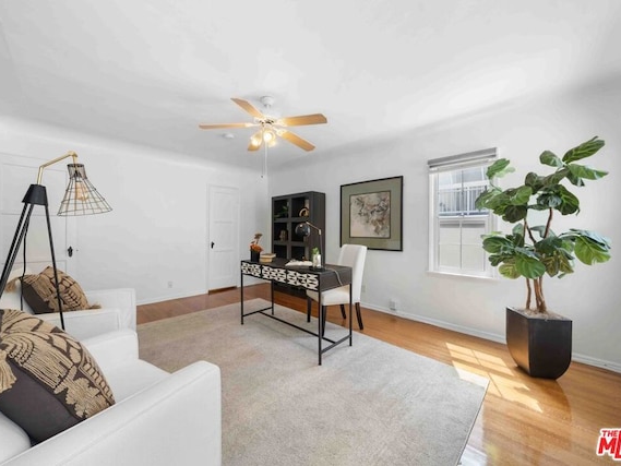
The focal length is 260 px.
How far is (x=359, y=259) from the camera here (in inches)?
115

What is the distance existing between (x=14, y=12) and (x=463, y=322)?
445cm

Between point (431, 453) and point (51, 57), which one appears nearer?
point (431, 453)

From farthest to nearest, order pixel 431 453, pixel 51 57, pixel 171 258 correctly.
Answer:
pixel 171 258
pixel 51 57
pixel 431 453

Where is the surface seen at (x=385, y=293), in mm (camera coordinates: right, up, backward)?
(1051, -851, -3780)

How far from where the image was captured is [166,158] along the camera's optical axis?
4250 millimetres

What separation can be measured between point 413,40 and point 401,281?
273 centimetres

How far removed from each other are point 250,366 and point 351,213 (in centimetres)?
268

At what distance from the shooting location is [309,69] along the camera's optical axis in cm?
203

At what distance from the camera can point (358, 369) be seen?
7.40ft

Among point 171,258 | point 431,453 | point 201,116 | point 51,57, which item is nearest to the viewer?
point 431,453

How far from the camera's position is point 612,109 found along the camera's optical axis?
232cm

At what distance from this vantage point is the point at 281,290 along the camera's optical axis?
4.85 metres

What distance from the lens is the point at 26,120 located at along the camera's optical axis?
2845 millimetres

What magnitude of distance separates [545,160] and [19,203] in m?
5.51

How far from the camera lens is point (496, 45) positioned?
71.5 inches

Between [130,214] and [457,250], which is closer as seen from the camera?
[457,250]

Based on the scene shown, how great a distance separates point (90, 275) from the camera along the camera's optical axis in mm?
3575

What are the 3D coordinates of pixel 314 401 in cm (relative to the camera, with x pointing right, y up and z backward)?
(2, -117, -184)

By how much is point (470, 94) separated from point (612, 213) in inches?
61.0

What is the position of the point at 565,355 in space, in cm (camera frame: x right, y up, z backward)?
(194, -93, -209)

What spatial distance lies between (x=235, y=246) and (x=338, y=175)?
2530 millimetres
